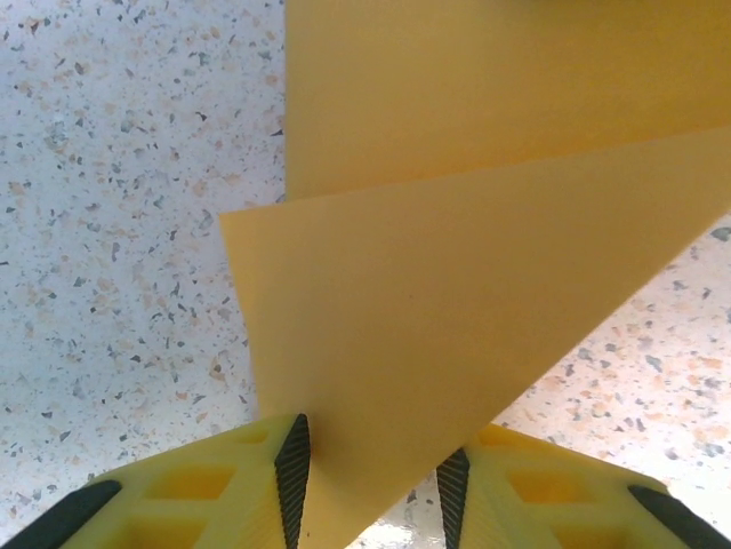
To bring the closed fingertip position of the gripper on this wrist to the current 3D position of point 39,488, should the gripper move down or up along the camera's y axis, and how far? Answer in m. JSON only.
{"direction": "down", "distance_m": 0.025}

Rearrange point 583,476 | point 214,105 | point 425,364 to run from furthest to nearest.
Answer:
point 214,105 > point 425,364 > point 583,476

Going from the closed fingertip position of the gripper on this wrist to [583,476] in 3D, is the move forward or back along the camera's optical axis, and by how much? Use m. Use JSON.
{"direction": "back", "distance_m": 0.027}

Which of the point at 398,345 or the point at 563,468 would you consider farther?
the point at 398,345

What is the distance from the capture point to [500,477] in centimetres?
6.6

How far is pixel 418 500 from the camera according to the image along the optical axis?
0.11 metres

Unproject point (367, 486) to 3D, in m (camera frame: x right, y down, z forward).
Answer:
(0.000, 0.048, 0.099)

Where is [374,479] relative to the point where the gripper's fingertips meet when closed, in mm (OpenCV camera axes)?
(1, 11, 5)

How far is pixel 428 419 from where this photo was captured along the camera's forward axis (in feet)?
0.30

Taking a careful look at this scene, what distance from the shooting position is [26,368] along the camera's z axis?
0.12 metres

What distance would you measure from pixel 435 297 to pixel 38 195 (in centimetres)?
11.4

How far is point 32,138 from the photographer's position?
0.406 ft

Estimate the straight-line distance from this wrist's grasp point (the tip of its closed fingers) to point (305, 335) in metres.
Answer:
0.03

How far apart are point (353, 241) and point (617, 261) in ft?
0.17

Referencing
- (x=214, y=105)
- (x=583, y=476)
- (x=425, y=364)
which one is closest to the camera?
(x=583, y=476)

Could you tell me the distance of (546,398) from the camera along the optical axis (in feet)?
0.34

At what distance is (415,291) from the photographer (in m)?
0.09

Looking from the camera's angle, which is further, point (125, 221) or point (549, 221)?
point (125, 221)

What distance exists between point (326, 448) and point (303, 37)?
0.334 feet

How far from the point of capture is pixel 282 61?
114 mm

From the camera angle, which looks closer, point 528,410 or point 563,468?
point 563,468

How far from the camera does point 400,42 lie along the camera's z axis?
4.24 inches

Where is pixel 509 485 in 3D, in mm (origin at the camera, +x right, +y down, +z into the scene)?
(21, 31, 64)

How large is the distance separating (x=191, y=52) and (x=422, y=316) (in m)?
0.09

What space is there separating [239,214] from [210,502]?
72mm

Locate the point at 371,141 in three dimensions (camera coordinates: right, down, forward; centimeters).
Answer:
(0.2, -3.2, 10.9)

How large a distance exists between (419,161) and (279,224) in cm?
3.7
